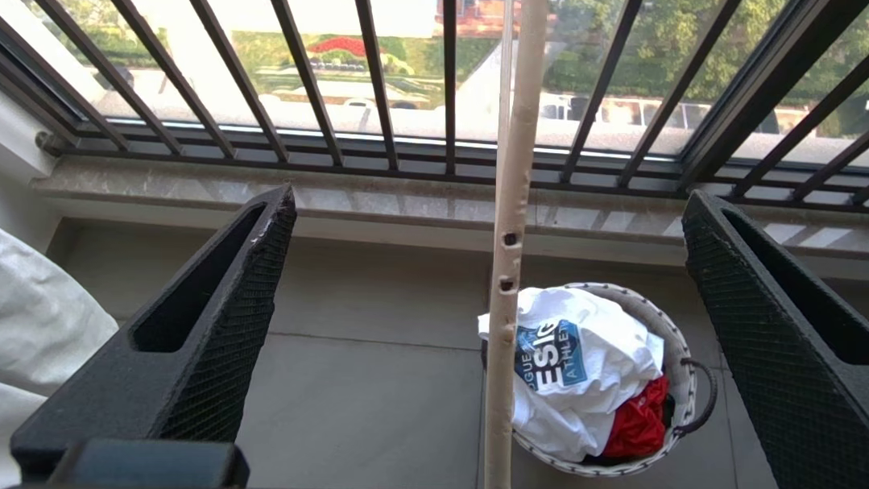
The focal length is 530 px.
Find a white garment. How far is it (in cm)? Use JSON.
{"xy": [589, 352], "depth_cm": 91.0}
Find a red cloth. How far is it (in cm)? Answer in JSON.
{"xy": [635, 438], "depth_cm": 92.2}
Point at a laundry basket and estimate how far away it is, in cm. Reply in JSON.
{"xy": [678, 364], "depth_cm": 100.4}
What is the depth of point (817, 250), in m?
1.148
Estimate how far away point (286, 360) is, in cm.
132.7
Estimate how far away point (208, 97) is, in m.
1.044
